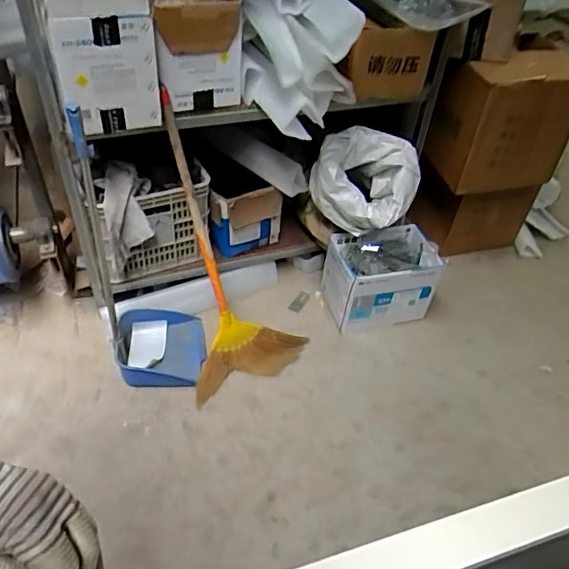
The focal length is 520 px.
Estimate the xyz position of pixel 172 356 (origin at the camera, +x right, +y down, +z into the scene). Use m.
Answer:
(-0.350, 0.225, 1.630)

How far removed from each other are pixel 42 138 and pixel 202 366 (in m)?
0.94

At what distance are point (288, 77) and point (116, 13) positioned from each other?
41.1cm

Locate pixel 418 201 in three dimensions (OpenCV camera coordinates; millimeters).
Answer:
(525, -326, 2036)

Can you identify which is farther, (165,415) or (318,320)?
(318,320)

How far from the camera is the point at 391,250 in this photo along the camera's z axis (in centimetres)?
178.2

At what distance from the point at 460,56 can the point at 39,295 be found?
1.59 meters

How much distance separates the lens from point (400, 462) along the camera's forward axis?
4.553ft

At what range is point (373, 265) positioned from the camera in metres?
1.72

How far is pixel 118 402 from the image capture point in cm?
147.3

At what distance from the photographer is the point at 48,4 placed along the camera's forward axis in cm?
98.9

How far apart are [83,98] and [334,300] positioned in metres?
0.97

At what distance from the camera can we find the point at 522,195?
78.60 inches

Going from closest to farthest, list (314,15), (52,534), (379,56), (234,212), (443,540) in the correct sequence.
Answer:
(52,534) → (443,540) → (314,15) → (379,56) → (234,212)

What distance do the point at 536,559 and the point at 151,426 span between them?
0.99 metres

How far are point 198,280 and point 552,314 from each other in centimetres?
132.5

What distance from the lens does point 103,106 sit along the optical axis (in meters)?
1.15

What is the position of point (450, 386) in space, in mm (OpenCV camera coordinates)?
(513, 314, 1606)

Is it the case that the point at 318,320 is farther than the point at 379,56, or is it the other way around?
the point at 318,320

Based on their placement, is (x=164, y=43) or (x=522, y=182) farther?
(x=522, y=182)

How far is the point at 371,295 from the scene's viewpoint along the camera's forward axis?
1645 millimetres

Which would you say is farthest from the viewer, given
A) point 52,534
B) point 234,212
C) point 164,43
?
point 234,212

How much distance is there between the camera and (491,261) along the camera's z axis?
7.061 feet
